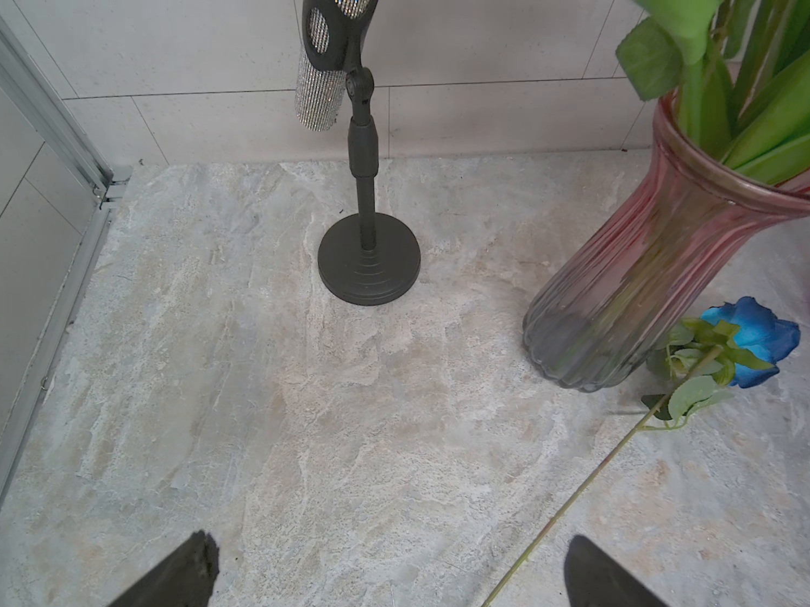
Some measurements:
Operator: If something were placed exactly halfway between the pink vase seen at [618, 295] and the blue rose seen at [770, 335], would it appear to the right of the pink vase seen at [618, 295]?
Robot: yes
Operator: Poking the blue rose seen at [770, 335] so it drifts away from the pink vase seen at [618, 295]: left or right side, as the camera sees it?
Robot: left
